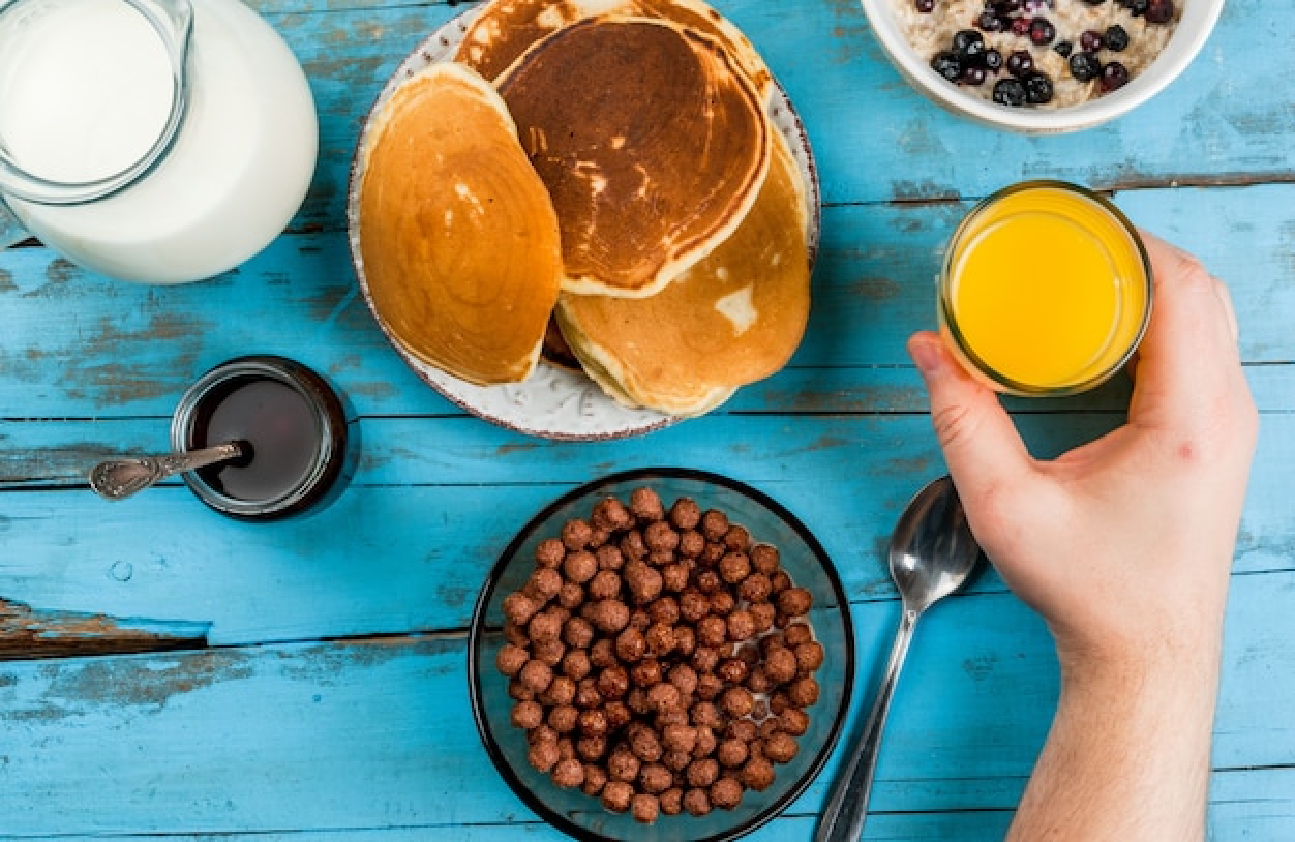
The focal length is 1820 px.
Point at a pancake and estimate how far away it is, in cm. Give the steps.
Position in the image: (456, 228)
Edge pixels: (427, 71), (489, 381)
Apparent span = √((489 − 427)² + (381 − 71)²) = 316 px
Real span ≈ 10.6 cm
Distance from the camera = focal length × real span ÷ apparent span = 1820 × 10.6 ÷ 316 = 61.1 cm
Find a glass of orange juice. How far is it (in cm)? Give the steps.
Position in the image: (1045, 290)
Edge pixels: (998, 389), (1091, 191)
Apparent span = √((1091 − 998)² + (389 − 191)²) = 219 px
Real span ≈ 7.2 cm
Distance from the camera = focal length × real span ÷ apparent span = 1820 × 7.2 ÷ 219 = 59.8 cm
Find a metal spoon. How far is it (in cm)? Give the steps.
Position in the image: (156, 468)
Edge pixels: (89, 485), (245, 447)
Apparent span = √((245 − 89)² + (485 − 447)²) = 161 px
Real span ≈ 5.4 cm
Distance from the camera = focal length × real span ÷ apparent span = 1820 × 5.4 ÷ 161 = 61.0 cm
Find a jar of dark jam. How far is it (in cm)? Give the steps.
Position in the image: (267, 437)
Edge pixels: (187, 392), (342, 483)
Apparent span = √((342 − 187)² + (483 − 392)²) = 180 px
Real span ≈ 6.6 cm
Distance from the camera = focal length × real span ÷ apparent span = 1820 × 6.6 ÷ 180 = 66.7 cm
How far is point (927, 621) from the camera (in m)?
0.682
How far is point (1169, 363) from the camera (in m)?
0.605
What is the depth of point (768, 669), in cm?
65.6
